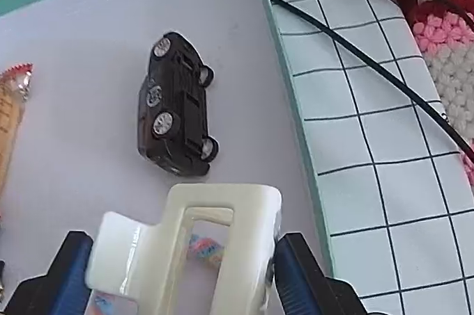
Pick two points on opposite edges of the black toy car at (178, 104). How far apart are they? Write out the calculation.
True size: about 3.2 cm
Opposite edges: (138, 104), (205, 104)
Apparent size = 205 - 138 = 67 px
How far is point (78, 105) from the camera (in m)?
0.248
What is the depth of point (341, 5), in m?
0.235
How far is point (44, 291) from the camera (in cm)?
8.9
